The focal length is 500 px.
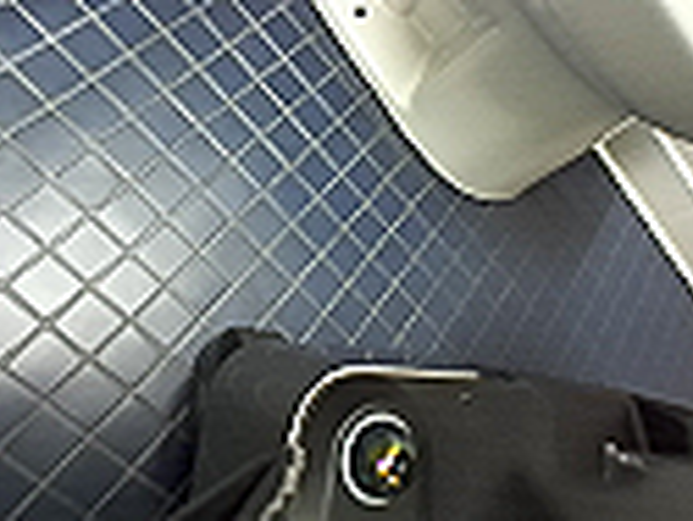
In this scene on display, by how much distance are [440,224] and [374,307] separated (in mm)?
180

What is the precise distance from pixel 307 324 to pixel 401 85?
36.5 cm

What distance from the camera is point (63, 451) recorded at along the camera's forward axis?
47.4 centimetres

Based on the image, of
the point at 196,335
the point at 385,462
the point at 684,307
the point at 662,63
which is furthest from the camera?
the point at 684,307

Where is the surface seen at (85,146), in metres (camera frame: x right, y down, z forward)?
(-0.281, -0.123, 0.543)

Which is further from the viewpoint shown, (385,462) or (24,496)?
(24,496)

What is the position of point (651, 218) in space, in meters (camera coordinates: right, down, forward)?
(0.653, -0.089, 1.053)

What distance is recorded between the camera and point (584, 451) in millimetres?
491

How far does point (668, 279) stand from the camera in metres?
1.042

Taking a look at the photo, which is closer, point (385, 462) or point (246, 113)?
point (385, 462)

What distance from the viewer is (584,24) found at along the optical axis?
1.404 ft

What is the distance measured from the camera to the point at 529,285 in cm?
82.4

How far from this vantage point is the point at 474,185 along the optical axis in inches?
29.92

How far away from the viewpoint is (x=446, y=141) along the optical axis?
2.344 feet

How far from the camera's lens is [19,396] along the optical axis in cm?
46.6

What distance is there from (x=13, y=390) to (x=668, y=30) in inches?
25.13

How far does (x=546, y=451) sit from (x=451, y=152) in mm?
465
